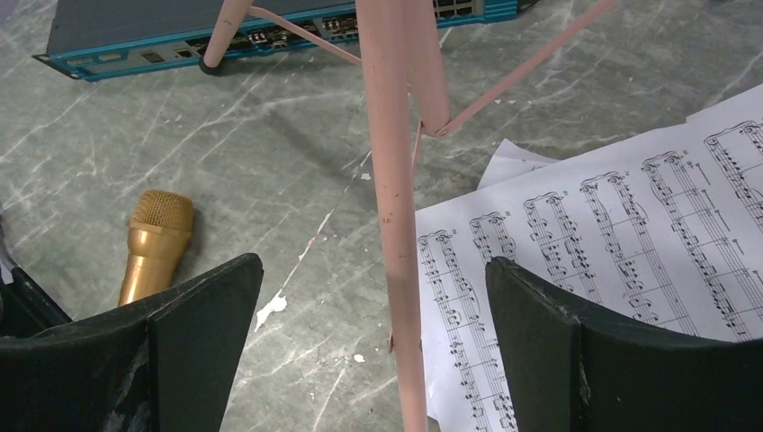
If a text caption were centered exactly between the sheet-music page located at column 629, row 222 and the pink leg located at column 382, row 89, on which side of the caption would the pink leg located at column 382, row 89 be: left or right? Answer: Left.
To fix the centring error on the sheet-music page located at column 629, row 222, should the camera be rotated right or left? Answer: Right.
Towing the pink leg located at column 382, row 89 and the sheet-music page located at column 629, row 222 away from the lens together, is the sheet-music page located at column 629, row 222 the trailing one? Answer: No.
